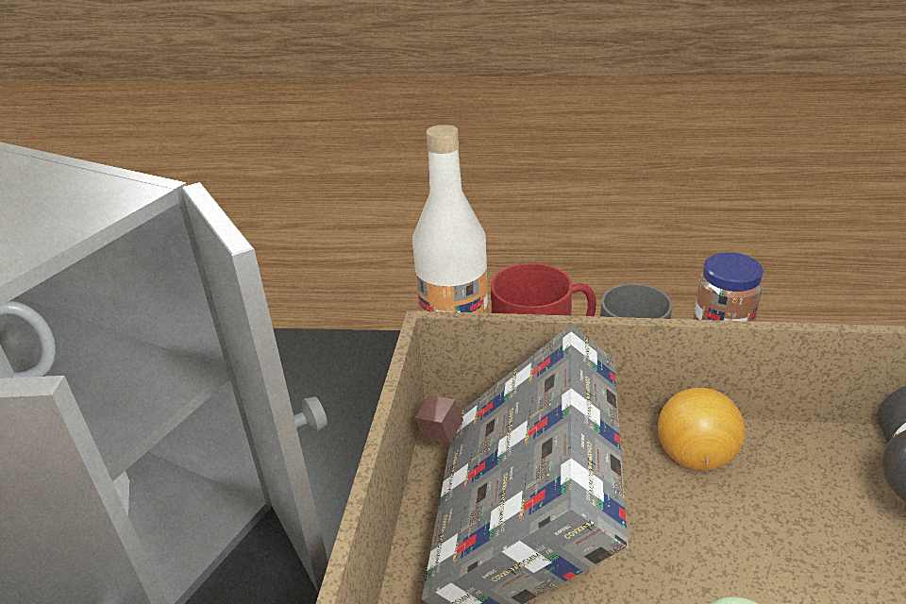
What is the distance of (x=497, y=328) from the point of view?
2.500 ft

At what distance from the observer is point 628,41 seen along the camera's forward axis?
3.90 m

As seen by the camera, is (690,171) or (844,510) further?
(690,171)

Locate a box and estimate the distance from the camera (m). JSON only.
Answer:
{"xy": [531, 480], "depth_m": 0.565}

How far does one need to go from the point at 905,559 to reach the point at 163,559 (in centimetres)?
64.8

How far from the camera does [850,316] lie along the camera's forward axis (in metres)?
2.15

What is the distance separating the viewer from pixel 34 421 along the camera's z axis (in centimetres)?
35.9

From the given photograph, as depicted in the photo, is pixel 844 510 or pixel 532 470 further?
pixel 844 510

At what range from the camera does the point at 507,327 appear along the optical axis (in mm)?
760

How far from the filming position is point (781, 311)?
7.165 feet

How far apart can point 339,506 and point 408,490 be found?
0.224 feet

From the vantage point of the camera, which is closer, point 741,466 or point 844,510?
point 844,510

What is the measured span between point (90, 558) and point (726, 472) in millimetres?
564

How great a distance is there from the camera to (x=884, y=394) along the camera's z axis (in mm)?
746

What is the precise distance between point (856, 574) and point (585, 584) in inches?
8.97

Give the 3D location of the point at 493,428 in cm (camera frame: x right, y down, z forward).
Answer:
(3.6, 11.4, 67.1)

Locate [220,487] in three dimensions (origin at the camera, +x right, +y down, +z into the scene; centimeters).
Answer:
(-23.0, 18.3, 73.6)

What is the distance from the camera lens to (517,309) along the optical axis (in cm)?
79.6
